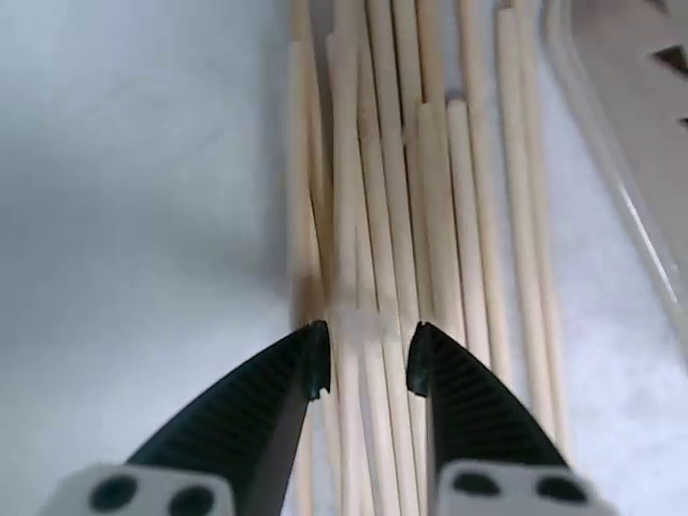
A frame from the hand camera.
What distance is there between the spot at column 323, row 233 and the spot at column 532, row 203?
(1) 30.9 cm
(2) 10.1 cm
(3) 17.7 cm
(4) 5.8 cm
4

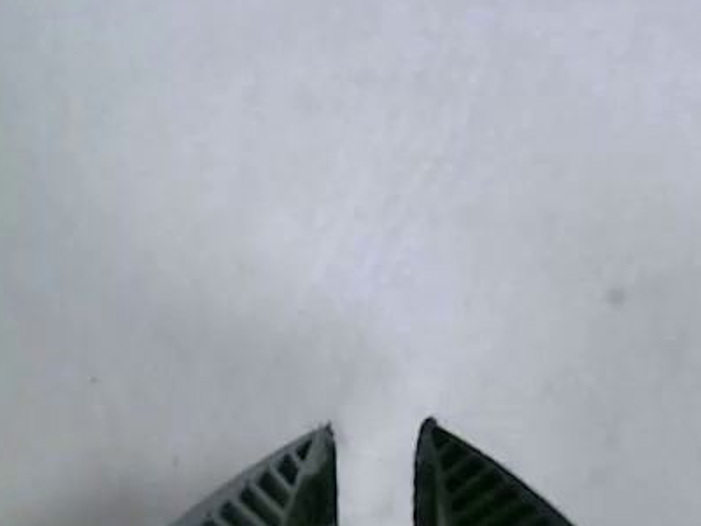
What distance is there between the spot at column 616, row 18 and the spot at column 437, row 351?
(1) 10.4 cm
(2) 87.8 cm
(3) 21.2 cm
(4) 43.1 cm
1

